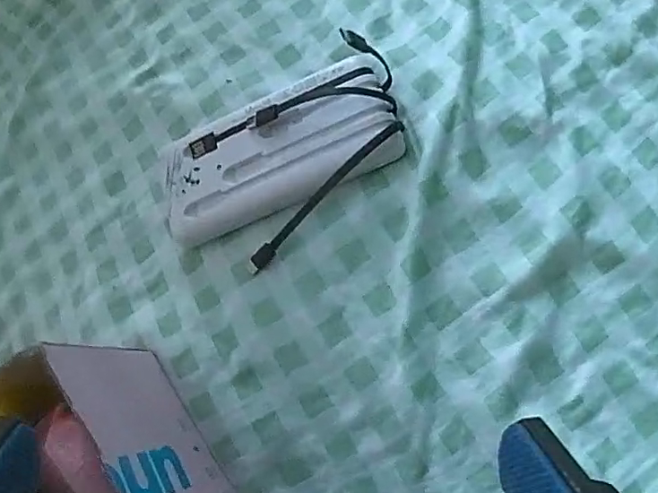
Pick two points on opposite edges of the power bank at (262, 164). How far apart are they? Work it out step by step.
Physical size ≈ 15.1 cm
Edge pixels: (168, 226), (392, 81)
Apparent size = sqrt((392 - 168)^2 + (226 - 81)^2) = 267 px
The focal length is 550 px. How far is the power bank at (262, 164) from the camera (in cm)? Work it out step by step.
Depth = focal length * physical size / apparent size = 550 * 15.1 / 267 = 31.1 cm
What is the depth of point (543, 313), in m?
0.24
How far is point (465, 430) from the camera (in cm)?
24.8
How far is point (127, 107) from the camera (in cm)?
36.5
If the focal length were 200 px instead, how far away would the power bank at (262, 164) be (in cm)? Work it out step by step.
Depth = focal length * physical size / apparent size = 200 * 15.1 / 267 = 11.3 cm
